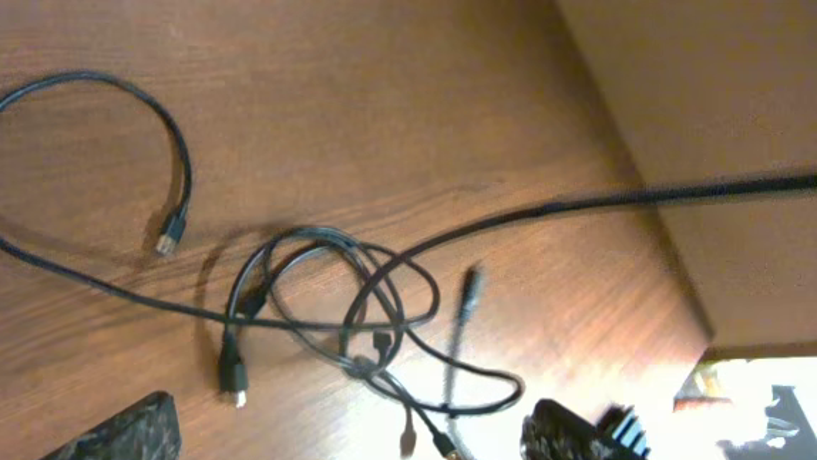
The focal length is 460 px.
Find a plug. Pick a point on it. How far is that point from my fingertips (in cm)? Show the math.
Where the fingertips would meet: pixel (357, 421), depth ≈ 9.5 cm
Plug: pixel (172, 227), depth ≈ 34.6 cm
Forward = object depth − fingertip depth = 34.6 − 9.5 = 25.1 cm
Right of the fingertips ≈ -14.1 cm
Down from the fingertips ≈ -5.6 cm
Distance = √(forward² + right² + down²) = √(25.1² + (-14.1)² + (-5.6)²) = 29.3 cm
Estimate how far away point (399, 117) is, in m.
0.516
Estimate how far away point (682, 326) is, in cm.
73.8
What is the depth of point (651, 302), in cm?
70.5
